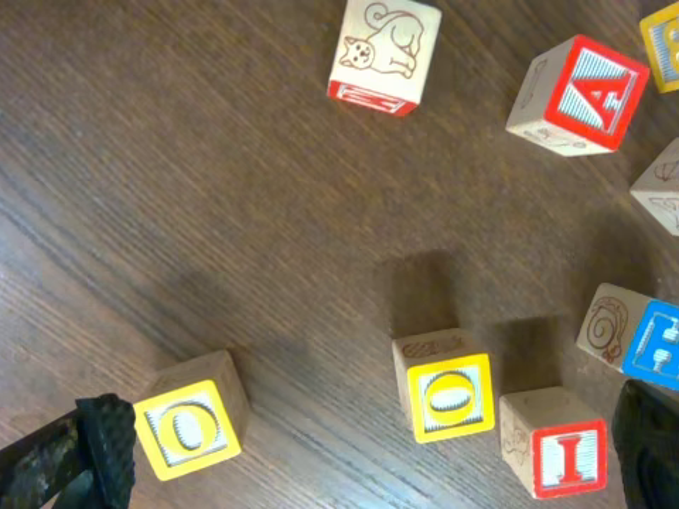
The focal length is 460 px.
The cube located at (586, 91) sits 154 millimetres from the camera.
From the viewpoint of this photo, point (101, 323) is 186 millimetres away.
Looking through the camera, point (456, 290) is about 193 millimetres away.
